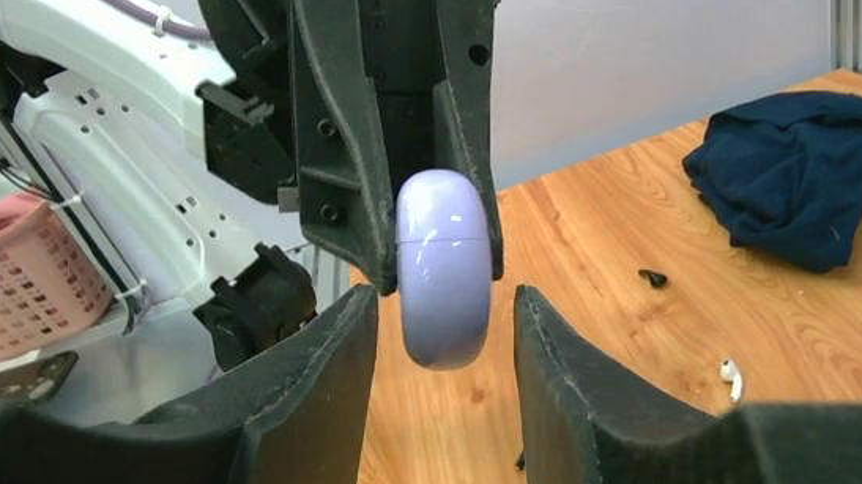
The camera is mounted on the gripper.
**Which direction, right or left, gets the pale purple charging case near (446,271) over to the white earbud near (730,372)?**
right

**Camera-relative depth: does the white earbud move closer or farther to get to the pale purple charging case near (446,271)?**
closer

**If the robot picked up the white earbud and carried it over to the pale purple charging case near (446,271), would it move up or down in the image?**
up

